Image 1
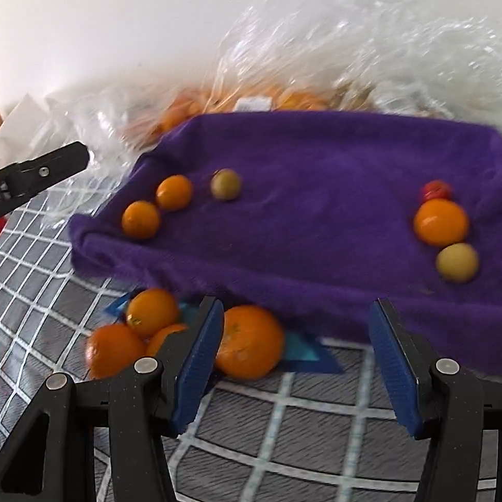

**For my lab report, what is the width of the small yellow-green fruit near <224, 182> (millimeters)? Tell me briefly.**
Just about 27 millimetres.

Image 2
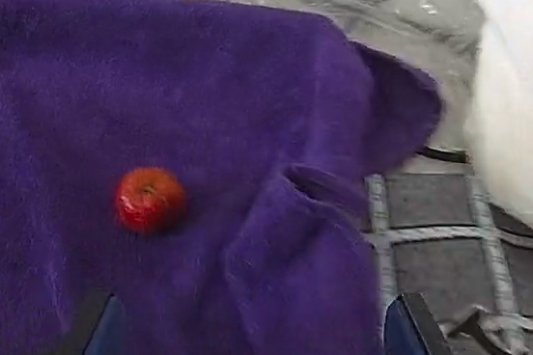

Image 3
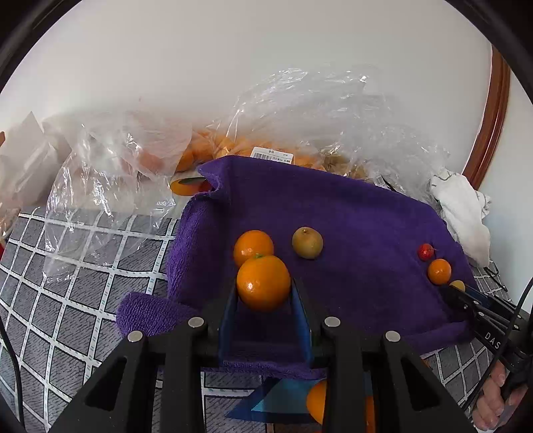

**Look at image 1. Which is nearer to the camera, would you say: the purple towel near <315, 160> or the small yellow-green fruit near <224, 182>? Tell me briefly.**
Closer: the small yellow-green fruit

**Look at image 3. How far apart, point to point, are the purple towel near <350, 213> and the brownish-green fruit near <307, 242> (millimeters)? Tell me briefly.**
Around 112 millimetres.

